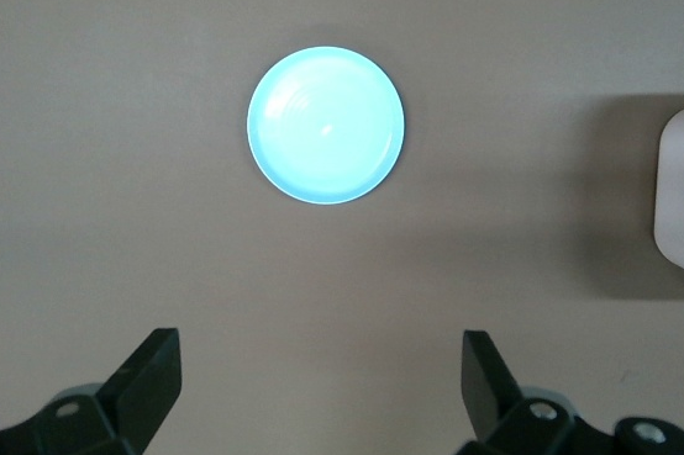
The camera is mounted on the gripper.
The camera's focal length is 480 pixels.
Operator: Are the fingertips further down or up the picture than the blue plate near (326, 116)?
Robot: down
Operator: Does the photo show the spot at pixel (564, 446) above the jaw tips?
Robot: no
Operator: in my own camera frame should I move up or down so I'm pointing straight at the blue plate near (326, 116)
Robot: up
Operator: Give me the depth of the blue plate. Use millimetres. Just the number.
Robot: 578
